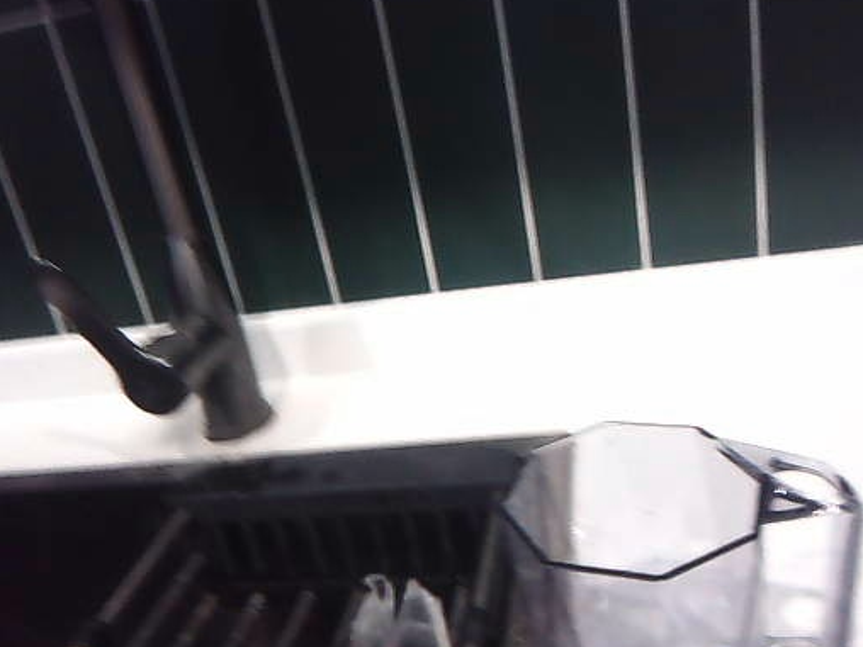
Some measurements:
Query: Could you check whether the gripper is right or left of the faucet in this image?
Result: right
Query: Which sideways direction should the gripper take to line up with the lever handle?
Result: left
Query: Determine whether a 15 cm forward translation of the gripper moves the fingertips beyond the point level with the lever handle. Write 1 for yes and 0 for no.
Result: 0
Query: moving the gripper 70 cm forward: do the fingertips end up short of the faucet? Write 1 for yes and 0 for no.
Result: 0
